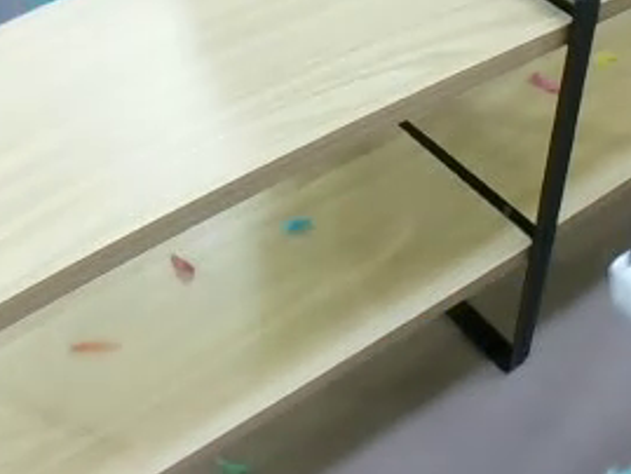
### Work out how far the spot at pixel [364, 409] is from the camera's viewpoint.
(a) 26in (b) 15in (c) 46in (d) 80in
(a)

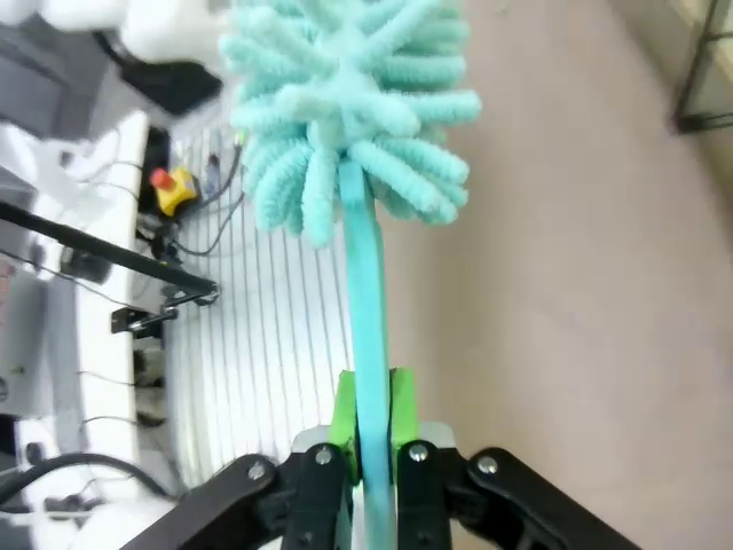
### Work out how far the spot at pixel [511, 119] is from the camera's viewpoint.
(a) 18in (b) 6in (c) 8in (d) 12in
(a)

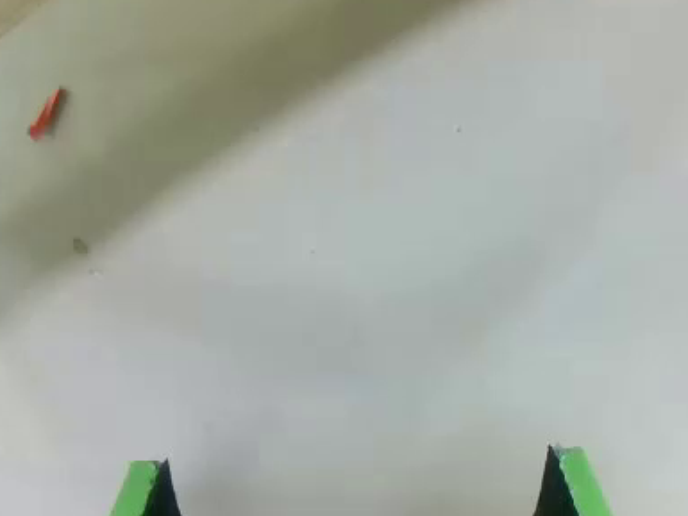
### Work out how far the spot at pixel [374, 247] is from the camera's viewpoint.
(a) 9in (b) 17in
(a)

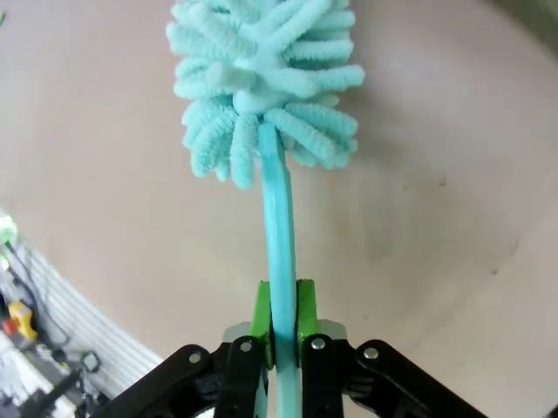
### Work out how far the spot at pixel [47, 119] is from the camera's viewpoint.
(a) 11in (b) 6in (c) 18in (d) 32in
(a)

